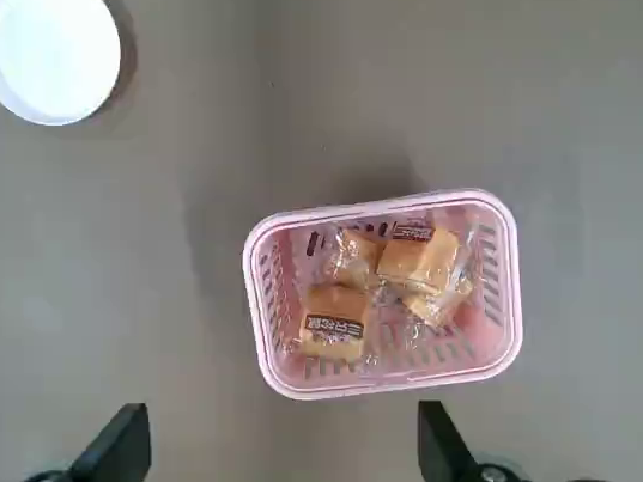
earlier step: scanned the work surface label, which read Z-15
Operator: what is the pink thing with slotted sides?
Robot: it's a plastic basket with some packaged food in it.
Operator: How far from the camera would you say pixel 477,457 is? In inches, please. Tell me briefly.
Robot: It's roughly 26.2 in from the lens.
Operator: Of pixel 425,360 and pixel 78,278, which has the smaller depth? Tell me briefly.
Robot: It looks like pixel 425,360 is nearer.
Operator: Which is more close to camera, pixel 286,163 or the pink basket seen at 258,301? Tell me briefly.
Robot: I'd say the pink basket seen at 258,301.
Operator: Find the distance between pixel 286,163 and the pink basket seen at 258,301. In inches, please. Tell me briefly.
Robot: Around 8.2 in.
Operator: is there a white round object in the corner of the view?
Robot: yes, there is
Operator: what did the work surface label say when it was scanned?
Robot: the label read Z-15.
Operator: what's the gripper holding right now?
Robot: nothing
